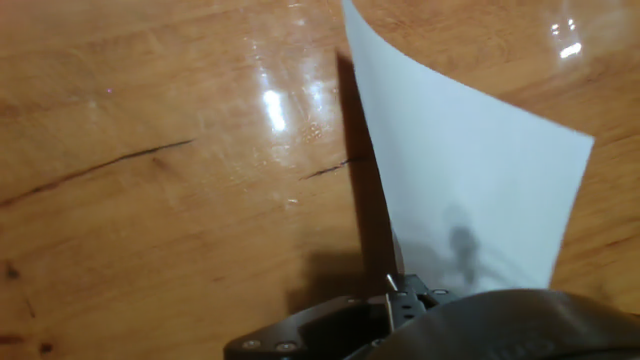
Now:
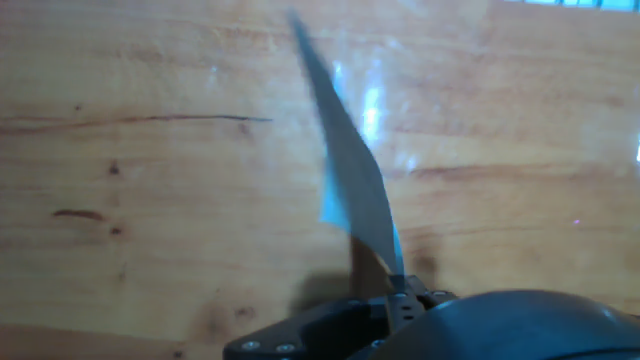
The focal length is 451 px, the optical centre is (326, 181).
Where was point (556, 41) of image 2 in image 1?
out of view
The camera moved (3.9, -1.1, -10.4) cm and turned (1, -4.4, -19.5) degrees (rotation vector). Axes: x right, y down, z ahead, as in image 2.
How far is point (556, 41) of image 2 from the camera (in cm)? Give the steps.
Same point in image 1: out of view, so can't triangulate
Estimated depth ~ 30.8 cm
